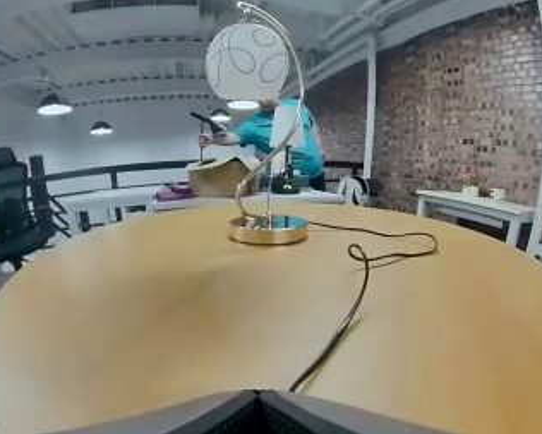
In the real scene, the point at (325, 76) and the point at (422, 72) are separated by 2.1m, point to point.
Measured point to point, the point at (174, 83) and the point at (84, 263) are 5.3m apart.
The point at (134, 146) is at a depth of 4.6m.
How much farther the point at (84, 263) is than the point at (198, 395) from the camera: 0.2m.
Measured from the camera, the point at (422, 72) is 2.4m away.
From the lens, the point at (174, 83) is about 4.7m away.
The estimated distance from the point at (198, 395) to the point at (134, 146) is 5.3m.
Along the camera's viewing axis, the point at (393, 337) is 0.2m out.
